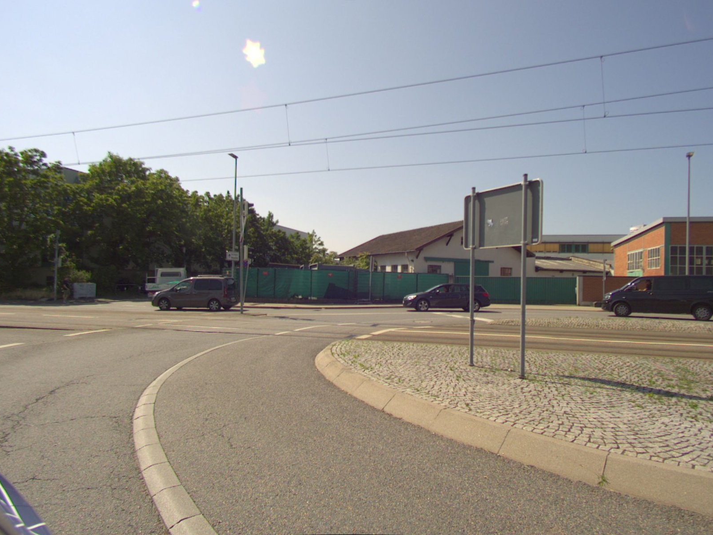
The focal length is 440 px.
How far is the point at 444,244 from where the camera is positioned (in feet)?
137

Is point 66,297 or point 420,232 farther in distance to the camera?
point 420,232

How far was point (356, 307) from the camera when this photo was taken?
2752cm

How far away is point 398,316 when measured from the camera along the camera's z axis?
70.6ft

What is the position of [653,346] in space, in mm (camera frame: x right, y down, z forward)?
(7803, 2019, 11765)

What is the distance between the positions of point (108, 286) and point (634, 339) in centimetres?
3554

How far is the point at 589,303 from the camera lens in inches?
1134

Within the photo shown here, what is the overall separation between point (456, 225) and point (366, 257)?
33.0ft

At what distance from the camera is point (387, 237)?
60.1m

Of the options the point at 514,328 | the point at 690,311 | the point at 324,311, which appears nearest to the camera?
the point at 514,328

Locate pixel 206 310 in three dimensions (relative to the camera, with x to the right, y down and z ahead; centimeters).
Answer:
(-765, 214, 2264)

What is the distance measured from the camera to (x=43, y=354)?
914 cm

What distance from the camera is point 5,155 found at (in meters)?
33.2

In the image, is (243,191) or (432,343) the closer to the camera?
(432,343)

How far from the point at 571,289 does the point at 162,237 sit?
34.3 metres

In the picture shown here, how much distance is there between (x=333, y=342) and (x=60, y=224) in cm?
3032

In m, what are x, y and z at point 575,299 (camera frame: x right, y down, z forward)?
(14.52, 2.09, 29.56)

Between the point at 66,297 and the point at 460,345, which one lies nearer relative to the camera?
the point at 460,345

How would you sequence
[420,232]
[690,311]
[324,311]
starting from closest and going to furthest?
[690,311] → [324,311] → [420,232]

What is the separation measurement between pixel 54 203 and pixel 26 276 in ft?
18.4

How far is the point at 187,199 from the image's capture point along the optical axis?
44.4m

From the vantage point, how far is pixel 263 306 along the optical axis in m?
27.9

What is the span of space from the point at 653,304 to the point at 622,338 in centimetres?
860
